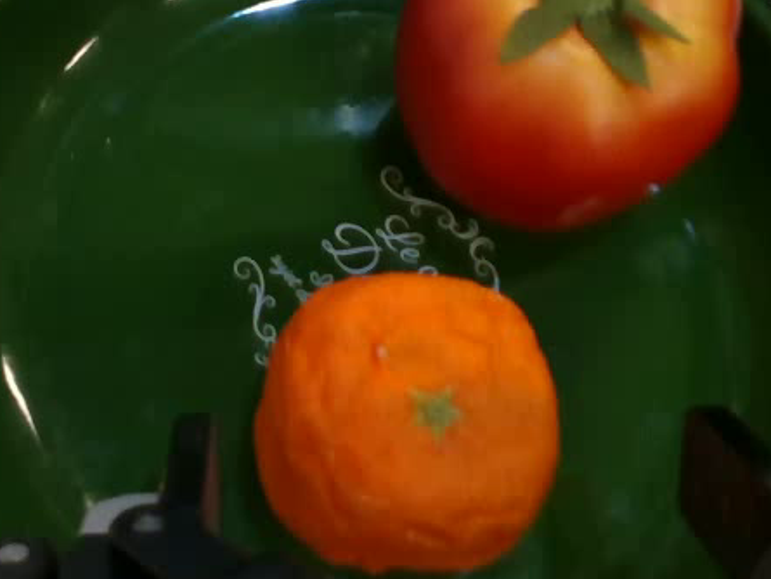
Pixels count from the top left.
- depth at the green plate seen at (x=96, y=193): 26 cm
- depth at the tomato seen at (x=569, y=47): 21 cm
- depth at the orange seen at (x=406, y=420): 20 cm
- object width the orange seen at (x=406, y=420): 6 cm
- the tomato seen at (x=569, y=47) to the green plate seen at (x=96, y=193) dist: 12 cm
